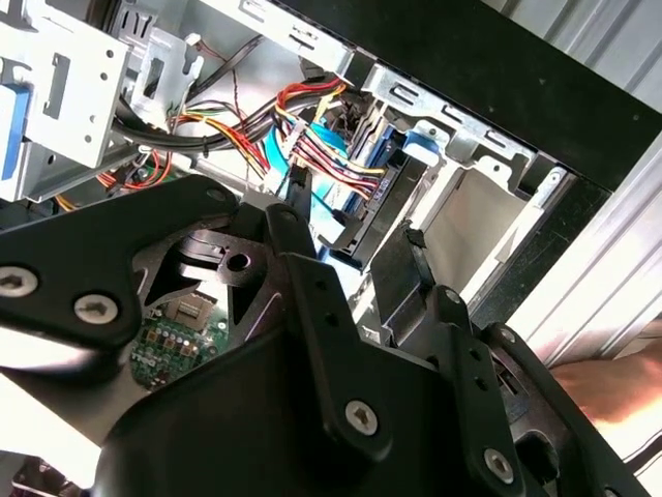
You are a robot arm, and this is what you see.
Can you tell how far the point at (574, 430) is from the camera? 0.088 m or so.
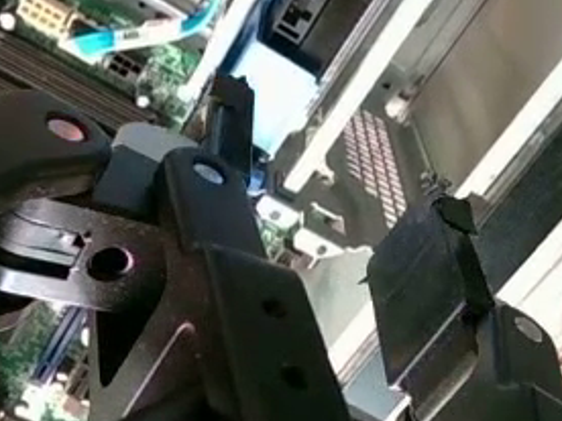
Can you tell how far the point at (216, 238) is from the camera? 0.100 m or so.
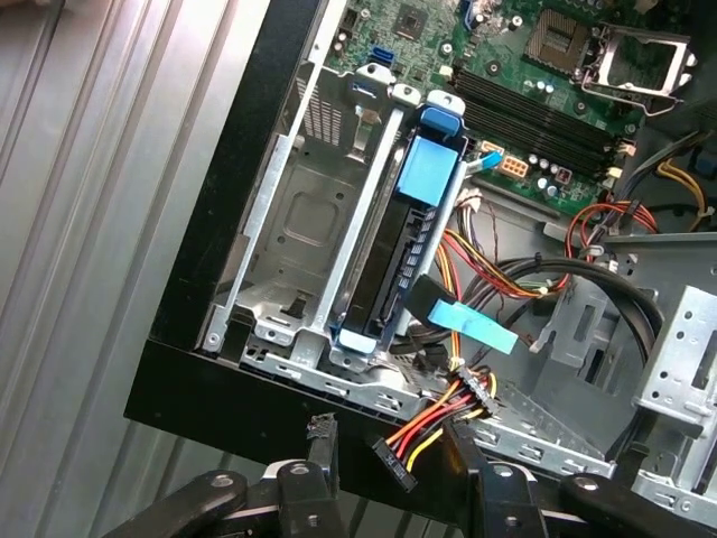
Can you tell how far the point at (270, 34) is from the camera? 0.178 m or so.
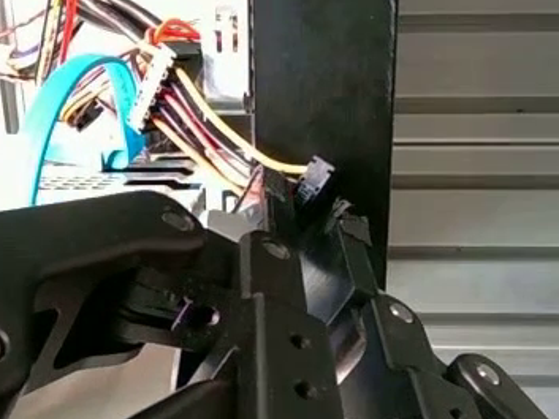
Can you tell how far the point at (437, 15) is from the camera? 0.333 m or so.
